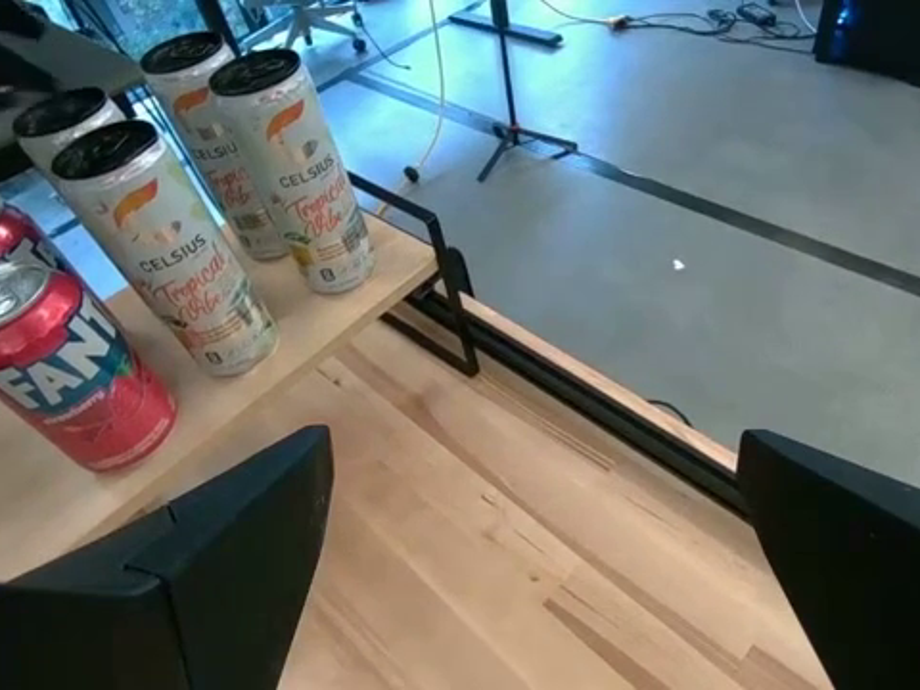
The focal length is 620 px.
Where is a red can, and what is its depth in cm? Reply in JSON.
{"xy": [31, 332], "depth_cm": 29.2}
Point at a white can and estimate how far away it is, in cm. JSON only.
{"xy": [62, 117], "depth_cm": 34.6}
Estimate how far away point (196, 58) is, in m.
0.384
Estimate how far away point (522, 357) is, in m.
0.569
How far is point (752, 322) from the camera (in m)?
1.685
